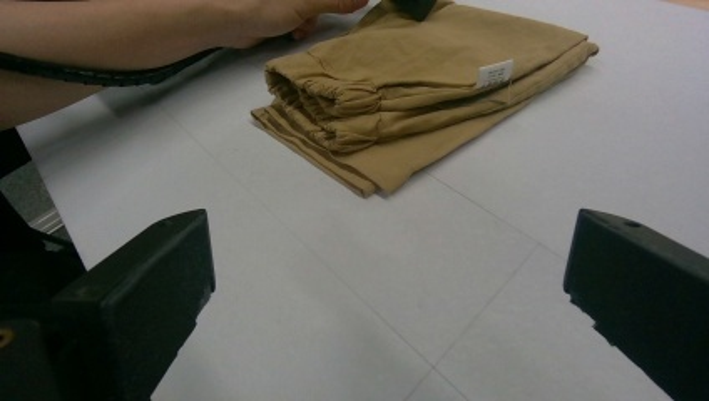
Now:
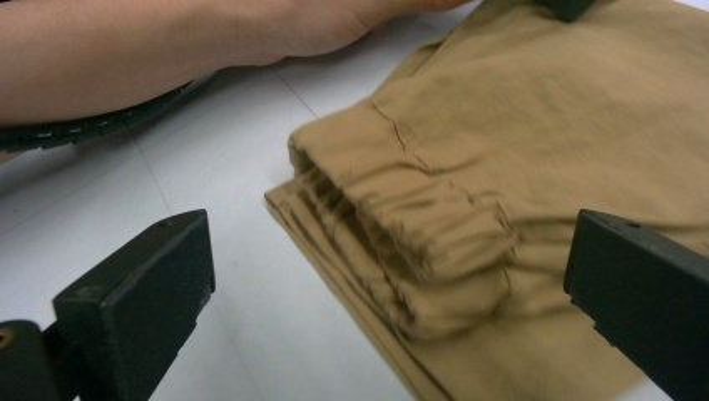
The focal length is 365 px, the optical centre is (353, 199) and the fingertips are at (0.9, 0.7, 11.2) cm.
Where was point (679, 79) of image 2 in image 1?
[470, 38]
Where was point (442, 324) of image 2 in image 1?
[349, 134]
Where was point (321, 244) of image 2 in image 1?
[286, 127]
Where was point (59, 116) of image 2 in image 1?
[116, 65]
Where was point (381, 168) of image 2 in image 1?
[313, 74]
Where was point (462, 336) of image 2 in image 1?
[364, 149]
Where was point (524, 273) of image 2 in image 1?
[387, 112]
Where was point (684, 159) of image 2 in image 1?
[469, 68]
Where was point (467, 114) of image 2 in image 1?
[360, 58]
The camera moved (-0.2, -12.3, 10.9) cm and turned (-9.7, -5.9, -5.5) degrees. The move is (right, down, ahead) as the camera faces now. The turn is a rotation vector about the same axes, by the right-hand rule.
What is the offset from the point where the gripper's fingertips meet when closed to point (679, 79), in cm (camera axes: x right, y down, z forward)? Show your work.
Match in image 1: (470, 38)
Lens distortion: small
Without the rotation = (470, 38) rotated by (9.7, 5.9, 5.5) degrees = (548, -36)
Disparity in x = 548 - 679 = -131 px
Pixels from centre = 548 - 353 = 195 px
Depth = (focal length × move right - pixels from centre × move ahead) / disparity = (365 × (-0.2) - 195 × 10.9) / (-131) = (-73 - 2125.5) / (-131) = -2198.5 / (-131) = 16.8 cm
Right of the camera ≈ 15.2 cm
Down from the camera ≈ -5.6 cm
From the fingertips = (right, down, depth) - fingertips = (15.2, -5.6, 16.8) - (0.9, 0.7, 11.2) = (14.3, -6.3, 5.6) cm
Would closing now pinch that exact spot? no
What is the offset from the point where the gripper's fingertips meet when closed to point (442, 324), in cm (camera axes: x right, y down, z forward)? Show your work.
Match in image 1: (349, 134)
Lens distortion: small
Without the rotation = (349, 134) rotated by (9.7, 5.9, 5.5) degrees = (397, 69)
Disparity in y = 69 - 324 = -255 px
Pixels from centre = 69 - 199 = -130 px
Depth = (focal length × move down - pixels from centre × move ahead) / disparity = (365 × (-12.3) - (-130) × 10.9) / (-255) = (-4489.5 - (-1417)) / (-255) = -3072.5 / (-255) = 12.0 cm
Right of the camera = (x - centre x) × depth / focal length = (442 - 353) × 12.0 / 365 = 2.9 cm
Down from the camera = (y - centre y) × depth / focal length = (324 - 199) × 12.0 / 365 = 4.1 cm
From the fingertips = (right, down, depth) - fingertips = (2.9, 4.1, 12.0) - (0.9, 0.7, 11.2) = (2.0, 3.4, 0.8) cm
Would closing now pinch that exact spot? no
